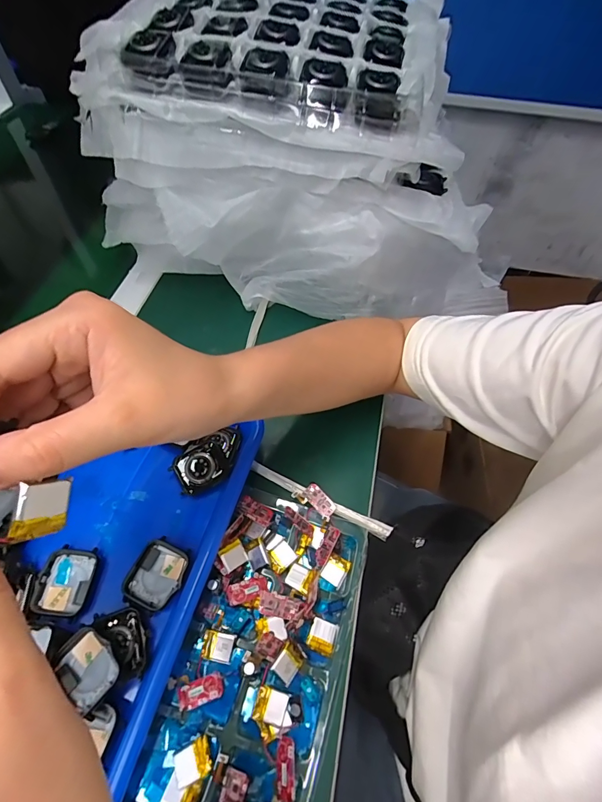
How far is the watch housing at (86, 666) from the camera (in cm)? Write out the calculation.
Opposite edges: (109, 644), (66, 694)
Physical size ≈ 4.2 cm
Size in pixels = √((109 − 66)² + (694 − 644)²) = 66 px
Focal length ≈ 390 px
Depth = focal length × physical size / size in pixels = 390 × 4.2 / 66 = 24.8 cm
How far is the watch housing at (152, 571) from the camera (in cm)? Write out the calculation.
Opposite edges: (177, 547), (140, 608)
Physical size ≈ 5.2 cm
Size in pixels = √((177 − 140)² + (608 − 547)²) = 71 px
Depth = focal length × physical size / size in pixels = 390 × 5.2 / 71 = 28.6 cm
